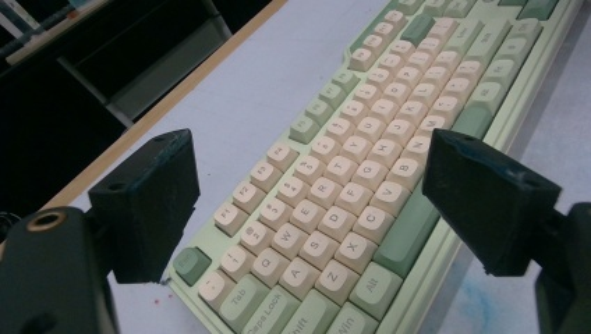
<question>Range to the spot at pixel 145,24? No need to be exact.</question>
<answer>about 148 centimeters</answer>
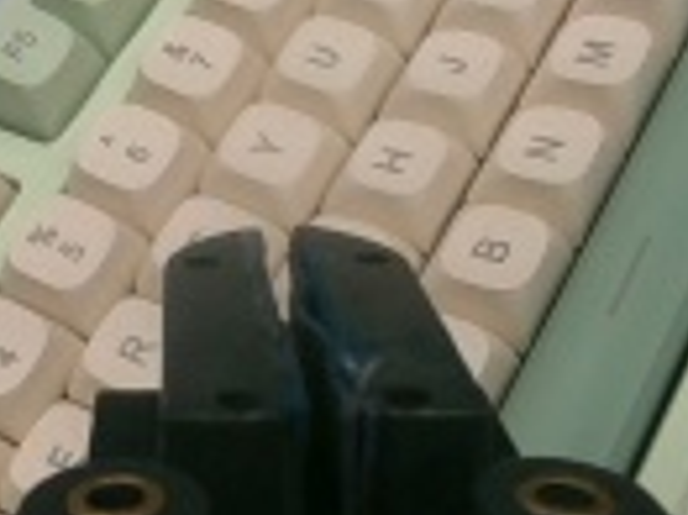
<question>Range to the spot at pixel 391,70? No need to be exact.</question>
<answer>about 19 centimeters</answer>
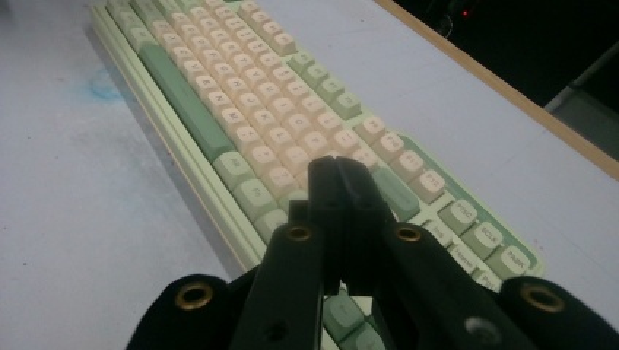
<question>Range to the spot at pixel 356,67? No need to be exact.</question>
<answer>about 35 centimeters</answer>
